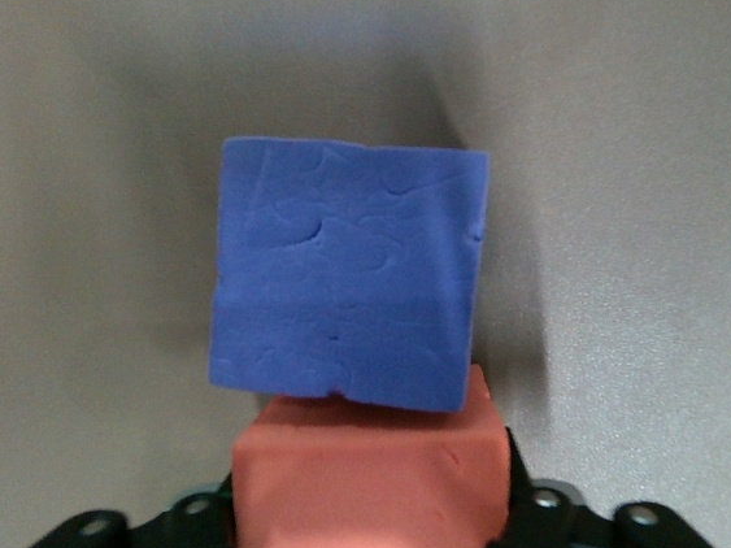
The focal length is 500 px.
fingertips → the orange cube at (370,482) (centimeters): 5.7
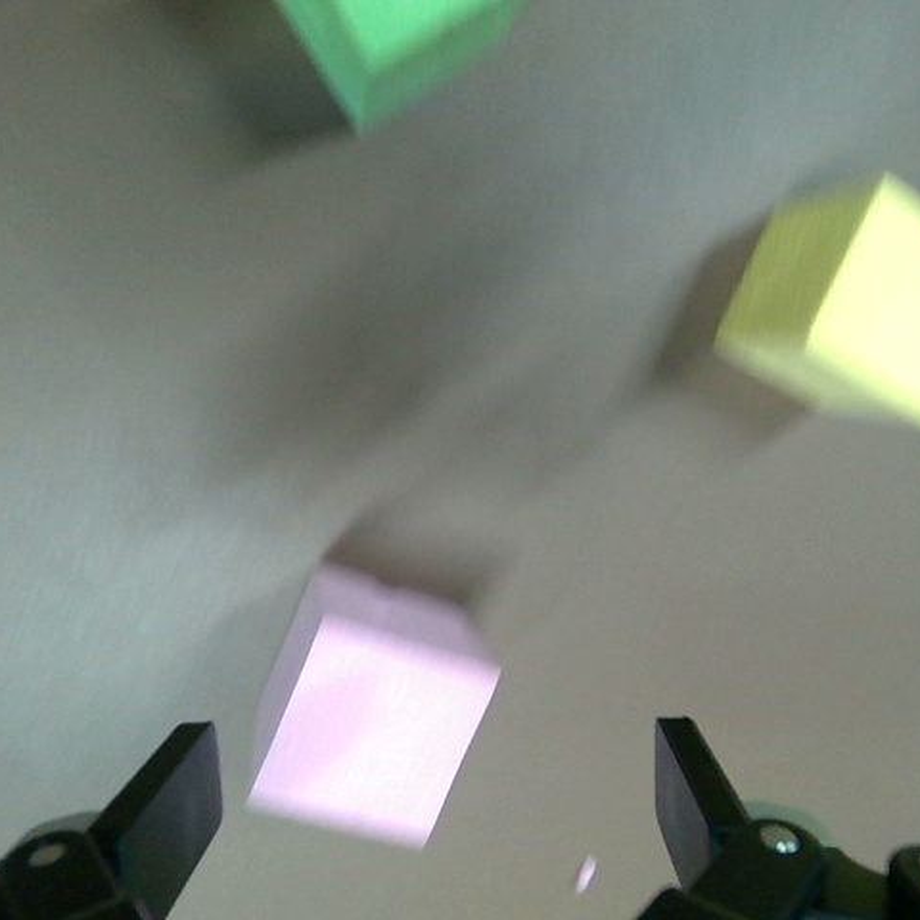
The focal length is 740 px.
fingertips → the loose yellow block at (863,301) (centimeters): 20.0
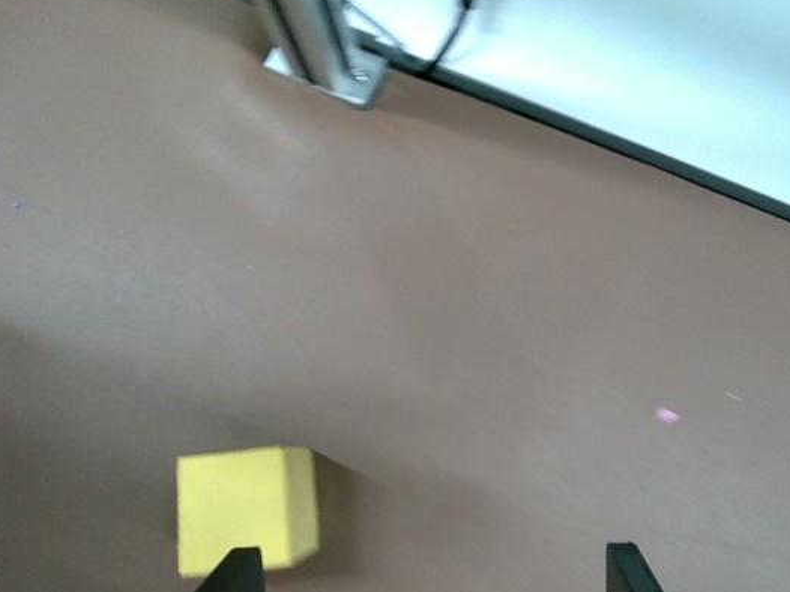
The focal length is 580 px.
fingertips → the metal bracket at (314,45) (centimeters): 32.6
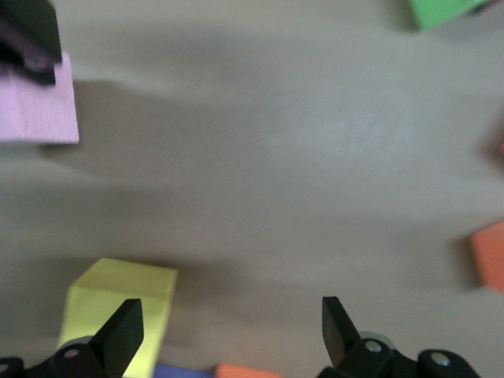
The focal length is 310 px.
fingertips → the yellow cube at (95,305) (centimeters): 10.4
